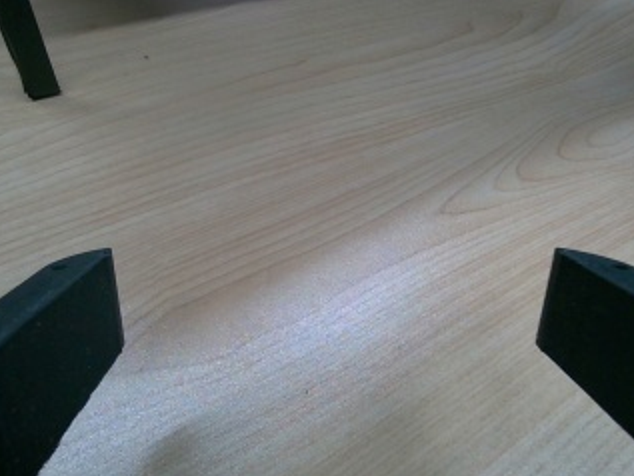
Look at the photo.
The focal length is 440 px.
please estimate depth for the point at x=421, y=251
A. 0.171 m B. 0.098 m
A
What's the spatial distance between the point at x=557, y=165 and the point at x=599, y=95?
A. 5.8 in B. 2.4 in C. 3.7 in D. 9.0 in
C
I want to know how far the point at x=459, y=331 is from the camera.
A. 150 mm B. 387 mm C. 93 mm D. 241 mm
A
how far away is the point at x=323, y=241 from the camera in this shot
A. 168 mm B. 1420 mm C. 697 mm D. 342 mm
A
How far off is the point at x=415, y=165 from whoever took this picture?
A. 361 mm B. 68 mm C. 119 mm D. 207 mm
D
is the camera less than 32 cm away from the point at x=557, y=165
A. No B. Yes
B
